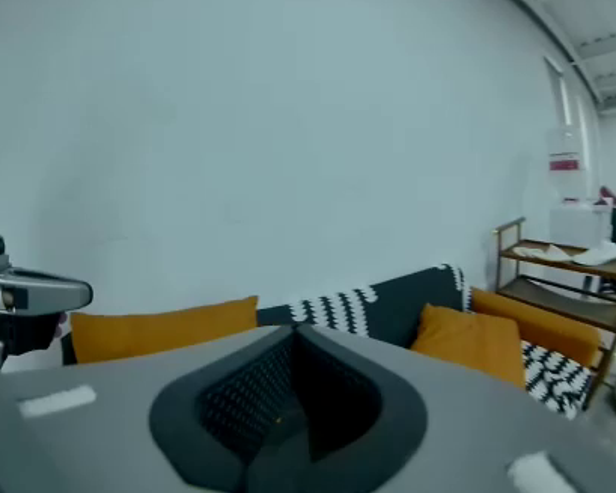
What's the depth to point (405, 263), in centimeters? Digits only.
88.6
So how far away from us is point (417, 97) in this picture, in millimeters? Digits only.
765
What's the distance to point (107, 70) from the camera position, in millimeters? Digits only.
423
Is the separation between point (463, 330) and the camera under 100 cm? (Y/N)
Y
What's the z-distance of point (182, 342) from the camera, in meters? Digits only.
0.494
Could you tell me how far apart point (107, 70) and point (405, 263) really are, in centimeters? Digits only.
125.6
